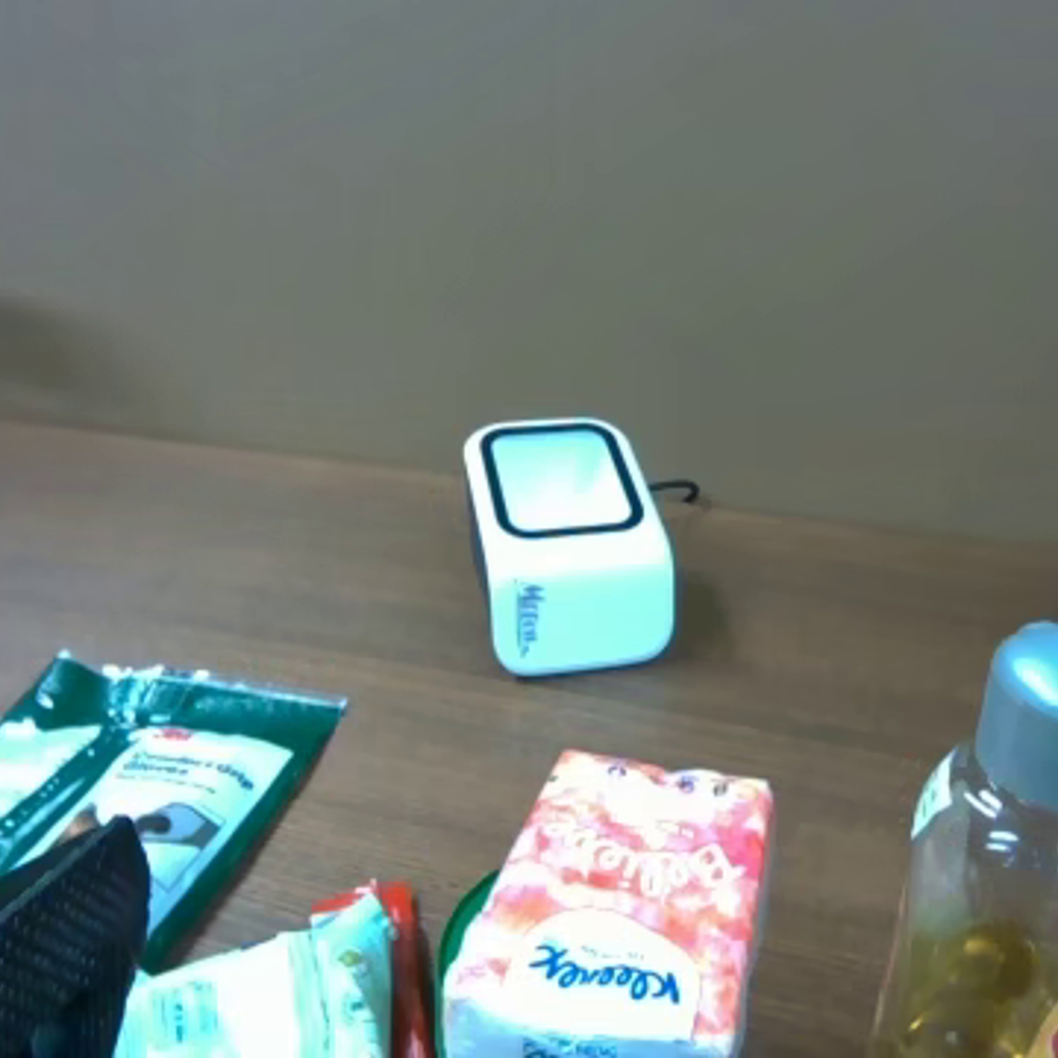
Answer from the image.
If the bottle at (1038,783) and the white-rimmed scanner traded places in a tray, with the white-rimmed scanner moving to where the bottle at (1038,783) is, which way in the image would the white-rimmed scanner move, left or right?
right
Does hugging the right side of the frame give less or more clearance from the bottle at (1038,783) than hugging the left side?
less
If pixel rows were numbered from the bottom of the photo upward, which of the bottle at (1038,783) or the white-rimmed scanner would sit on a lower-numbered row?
the bottle
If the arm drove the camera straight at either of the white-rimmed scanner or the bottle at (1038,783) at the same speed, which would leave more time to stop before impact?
the white-rimmed scanner
